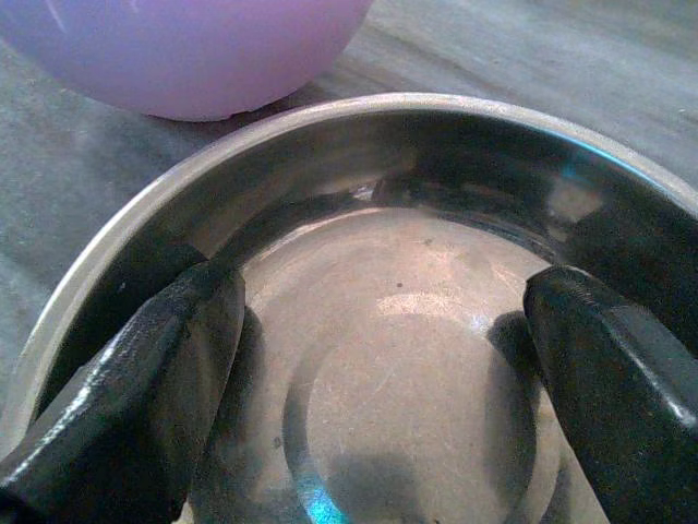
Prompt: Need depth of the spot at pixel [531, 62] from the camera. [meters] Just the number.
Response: 0.185

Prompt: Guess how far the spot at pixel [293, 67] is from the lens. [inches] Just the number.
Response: 5.0

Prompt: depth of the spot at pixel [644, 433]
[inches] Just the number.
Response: 2.4

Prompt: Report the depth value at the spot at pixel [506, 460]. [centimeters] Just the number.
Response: 9.1

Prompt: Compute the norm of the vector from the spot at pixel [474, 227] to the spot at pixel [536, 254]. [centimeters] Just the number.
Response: 1.8

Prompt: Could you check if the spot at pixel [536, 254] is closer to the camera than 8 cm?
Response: no

